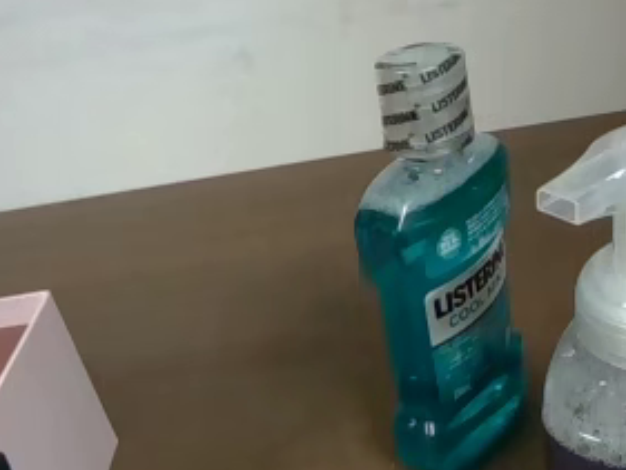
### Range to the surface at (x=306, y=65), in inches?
approximately 23.4 in

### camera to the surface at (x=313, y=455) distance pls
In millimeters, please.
approximately 336 mm

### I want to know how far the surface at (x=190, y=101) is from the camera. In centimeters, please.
approximately 61.2 cm

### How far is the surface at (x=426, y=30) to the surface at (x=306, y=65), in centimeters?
approximately 10.2 cm

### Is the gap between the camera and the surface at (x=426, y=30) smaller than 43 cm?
nope

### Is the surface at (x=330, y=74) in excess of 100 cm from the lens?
nope

